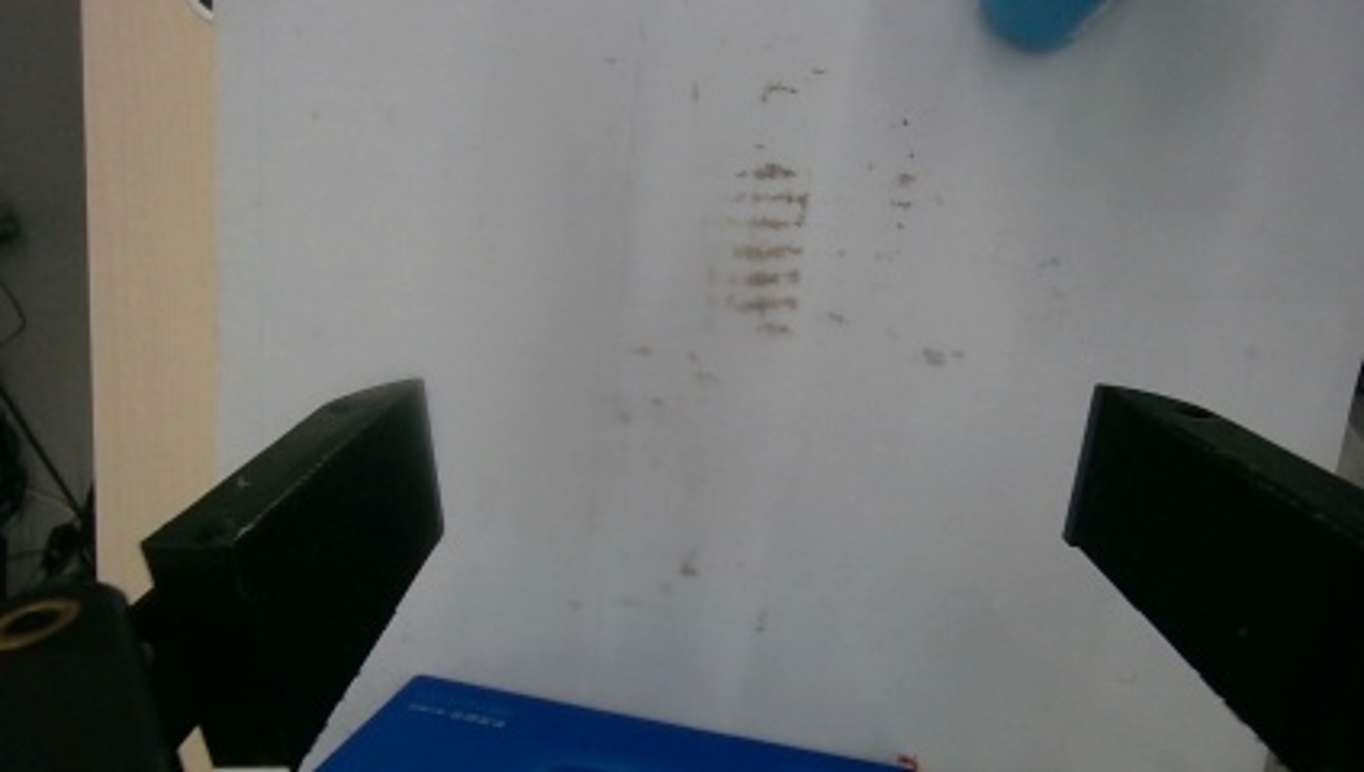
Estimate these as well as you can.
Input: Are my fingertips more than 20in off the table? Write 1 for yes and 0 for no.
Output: 0
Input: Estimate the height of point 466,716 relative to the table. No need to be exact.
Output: 1in
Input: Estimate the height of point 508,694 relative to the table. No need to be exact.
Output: 0in
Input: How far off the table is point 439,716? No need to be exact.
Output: 1in
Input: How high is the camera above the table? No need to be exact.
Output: 12in
